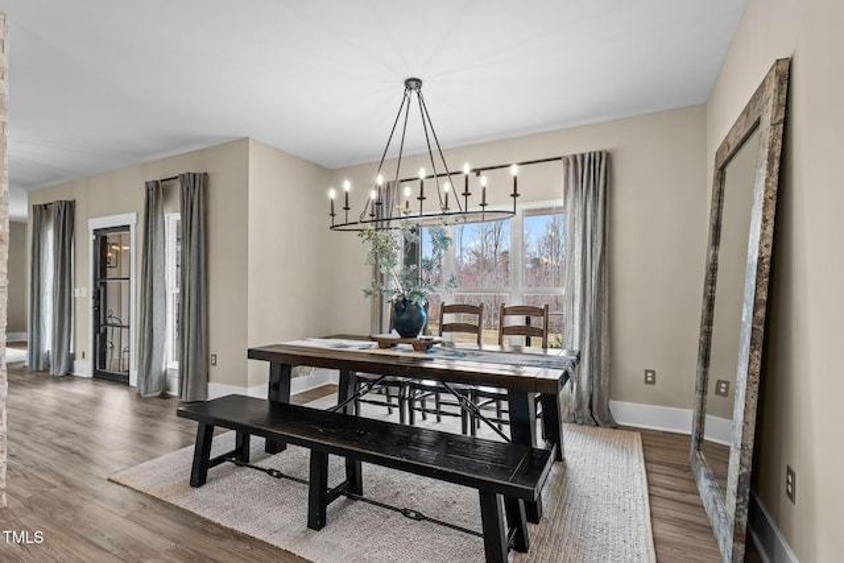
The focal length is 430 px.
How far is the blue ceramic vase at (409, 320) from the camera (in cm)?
287.1
